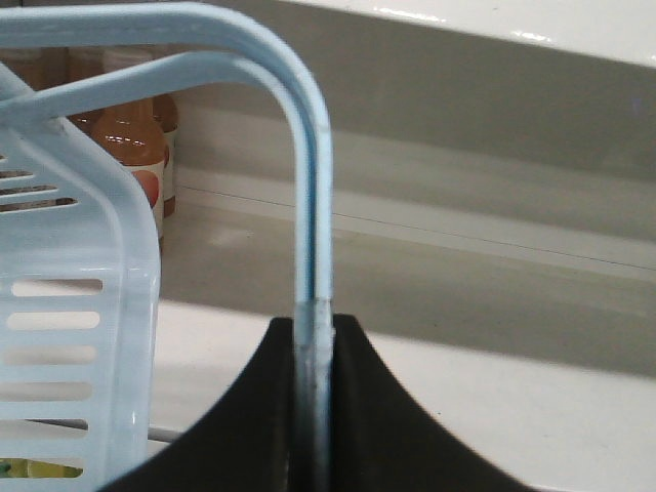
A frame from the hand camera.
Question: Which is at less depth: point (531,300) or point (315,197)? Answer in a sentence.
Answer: The closer one is point (315,197).

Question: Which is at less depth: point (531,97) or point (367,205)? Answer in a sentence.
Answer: The closer one is point (531,97).

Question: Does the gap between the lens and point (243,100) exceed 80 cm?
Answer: nope

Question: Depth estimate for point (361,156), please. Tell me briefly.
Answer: 56.4 cm, roughly.

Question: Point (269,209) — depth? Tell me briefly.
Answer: About 60.6 cm.

